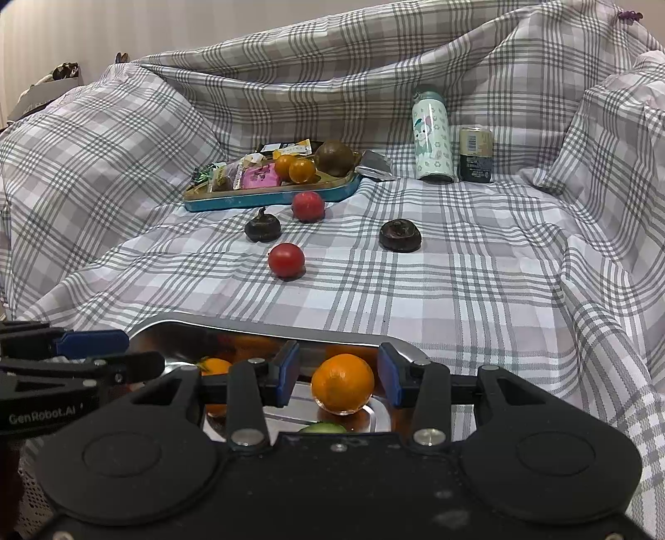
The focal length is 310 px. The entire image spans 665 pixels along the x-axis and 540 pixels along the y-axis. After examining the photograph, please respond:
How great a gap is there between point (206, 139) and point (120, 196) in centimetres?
23.9

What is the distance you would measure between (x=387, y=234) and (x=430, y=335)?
126 mm

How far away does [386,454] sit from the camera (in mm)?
53

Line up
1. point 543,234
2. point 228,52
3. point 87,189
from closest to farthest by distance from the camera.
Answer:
point 543,234 → point 87,189 → point 228,52

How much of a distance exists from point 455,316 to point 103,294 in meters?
0.36

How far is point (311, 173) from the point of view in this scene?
1.352ft

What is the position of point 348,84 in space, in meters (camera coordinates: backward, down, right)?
(-0.474, -0.333, 0.013)

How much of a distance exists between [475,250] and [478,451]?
28.0 centimetres

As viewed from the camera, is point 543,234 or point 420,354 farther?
point 543,234

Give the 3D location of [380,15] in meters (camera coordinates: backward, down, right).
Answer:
(-0.390, -0.440, 0.067)

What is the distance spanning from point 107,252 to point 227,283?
0.806 feet

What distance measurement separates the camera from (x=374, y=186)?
43.6 centimetres

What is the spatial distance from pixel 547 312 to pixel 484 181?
0.32m

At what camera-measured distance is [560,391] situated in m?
0.16

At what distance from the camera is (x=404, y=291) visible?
0.26 m

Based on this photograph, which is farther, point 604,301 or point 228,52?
point 228,52

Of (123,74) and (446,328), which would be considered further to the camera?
(123,74)

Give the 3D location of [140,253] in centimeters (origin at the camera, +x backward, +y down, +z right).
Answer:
(-36.6, -3.0, -27.9)

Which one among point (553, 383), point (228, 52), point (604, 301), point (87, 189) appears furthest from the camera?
point (228, 52)

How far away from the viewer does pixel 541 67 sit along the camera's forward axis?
0.33 m

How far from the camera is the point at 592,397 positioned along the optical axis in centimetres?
11.6

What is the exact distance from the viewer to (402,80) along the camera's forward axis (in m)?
0.46

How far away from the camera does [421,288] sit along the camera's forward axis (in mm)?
258
